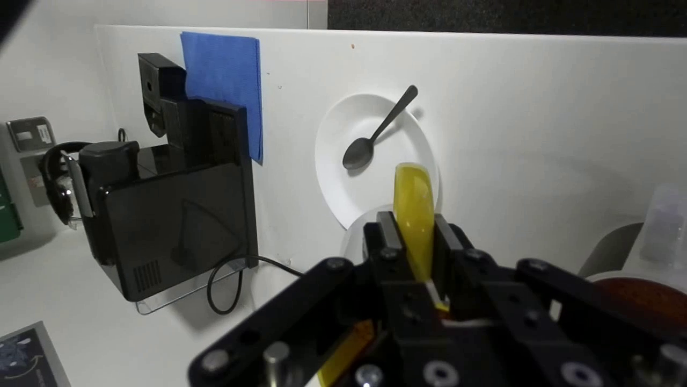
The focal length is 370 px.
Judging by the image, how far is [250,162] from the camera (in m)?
0.65

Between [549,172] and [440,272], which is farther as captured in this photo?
[549,172]

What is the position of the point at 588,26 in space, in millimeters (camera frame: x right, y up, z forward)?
(681, 453, 1001)

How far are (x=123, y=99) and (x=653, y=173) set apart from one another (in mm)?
1133

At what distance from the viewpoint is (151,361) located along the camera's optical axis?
27.12 inches

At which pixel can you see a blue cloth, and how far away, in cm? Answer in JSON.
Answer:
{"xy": [220, 70], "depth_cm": 63.3}

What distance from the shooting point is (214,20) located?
1254 mm

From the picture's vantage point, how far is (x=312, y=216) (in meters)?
0.57

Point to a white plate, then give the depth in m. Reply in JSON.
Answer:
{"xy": [329, 150], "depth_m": 0.487}

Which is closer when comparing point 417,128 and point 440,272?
point 440,272

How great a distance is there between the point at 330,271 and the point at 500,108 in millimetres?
281

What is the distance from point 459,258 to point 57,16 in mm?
1213

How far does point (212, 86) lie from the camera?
2.185 feet

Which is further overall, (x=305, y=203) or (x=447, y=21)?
(x=447, y=21)

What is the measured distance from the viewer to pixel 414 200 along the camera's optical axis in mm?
157

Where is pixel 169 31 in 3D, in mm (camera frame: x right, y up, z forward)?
(-334, 319, 728)

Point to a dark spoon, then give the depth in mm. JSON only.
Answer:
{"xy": [358, 155], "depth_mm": 445}

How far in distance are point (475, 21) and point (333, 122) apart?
97.9cm

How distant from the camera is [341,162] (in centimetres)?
48.7

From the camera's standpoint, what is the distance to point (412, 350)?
7.7 centimetres
